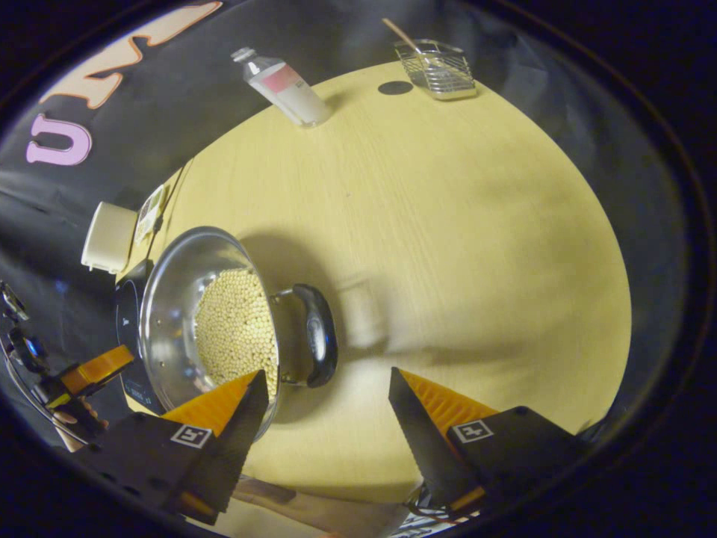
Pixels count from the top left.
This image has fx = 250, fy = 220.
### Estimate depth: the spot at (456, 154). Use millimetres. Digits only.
219

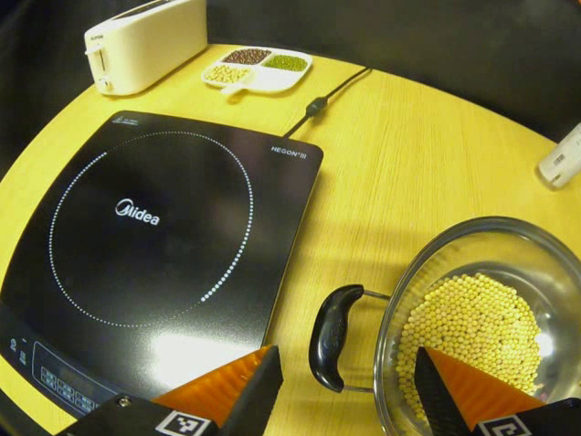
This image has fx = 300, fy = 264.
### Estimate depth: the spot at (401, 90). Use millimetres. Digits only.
431

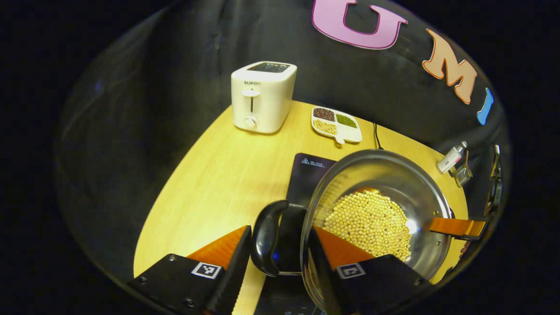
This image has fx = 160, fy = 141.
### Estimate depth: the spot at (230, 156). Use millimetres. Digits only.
309

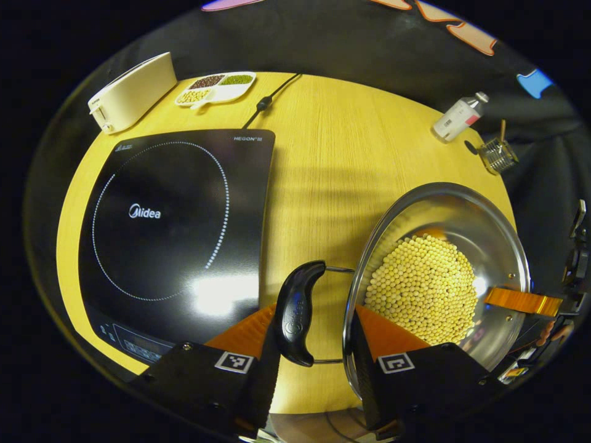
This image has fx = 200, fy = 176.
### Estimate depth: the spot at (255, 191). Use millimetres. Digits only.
194

